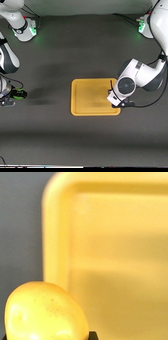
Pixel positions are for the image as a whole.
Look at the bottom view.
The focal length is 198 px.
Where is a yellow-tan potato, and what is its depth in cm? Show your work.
Pixel: (46, 334)
Opposite edges: (7, 339), (88, 337)
Apparent span = √((88 − 7)² + (339 − 337)²) = 81 px
Actual span ≈ 5.7 cm
Distance = focal length × actual span ÷ apparent span = 198 × 5.7 ÷ 81 = 13.9 cm
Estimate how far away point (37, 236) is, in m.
0.242
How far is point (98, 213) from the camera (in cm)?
22.2
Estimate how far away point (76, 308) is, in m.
0.142
